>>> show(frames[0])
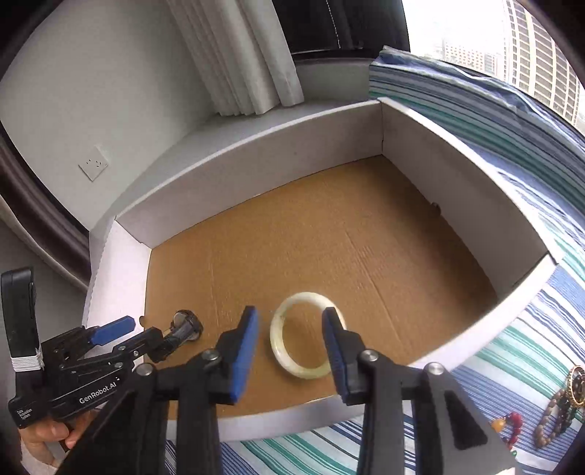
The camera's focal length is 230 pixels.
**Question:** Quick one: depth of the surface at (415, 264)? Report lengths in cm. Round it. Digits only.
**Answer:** 22

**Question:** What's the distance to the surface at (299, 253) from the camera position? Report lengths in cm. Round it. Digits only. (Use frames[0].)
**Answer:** 27

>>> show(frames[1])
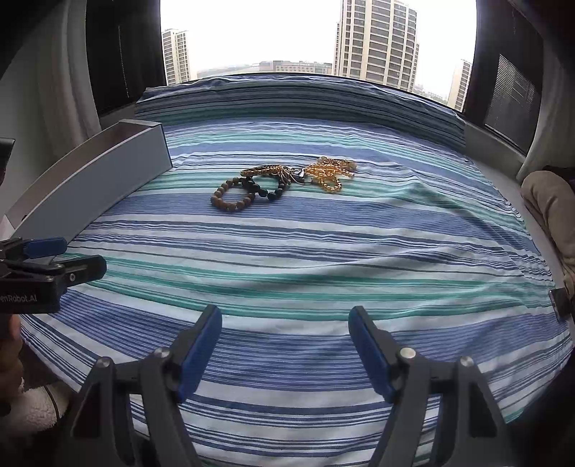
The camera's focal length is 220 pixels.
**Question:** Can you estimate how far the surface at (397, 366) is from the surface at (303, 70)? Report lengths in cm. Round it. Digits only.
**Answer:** 88

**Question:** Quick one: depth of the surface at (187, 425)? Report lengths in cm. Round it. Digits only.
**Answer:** 12

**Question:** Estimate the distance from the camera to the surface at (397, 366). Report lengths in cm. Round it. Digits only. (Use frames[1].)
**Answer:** 7

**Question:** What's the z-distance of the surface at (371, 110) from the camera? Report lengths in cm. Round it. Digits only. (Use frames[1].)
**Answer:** 54

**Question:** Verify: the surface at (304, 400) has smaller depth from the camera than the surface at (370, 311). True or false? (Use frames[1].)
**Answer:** True.

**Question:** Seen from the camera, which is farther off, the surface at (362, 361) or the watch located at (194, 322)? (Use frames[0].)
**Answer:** watch located at (194, 322)

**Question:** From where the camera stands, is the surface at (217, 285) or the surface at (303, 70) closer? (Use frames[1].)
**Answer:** surface at (217, 285)

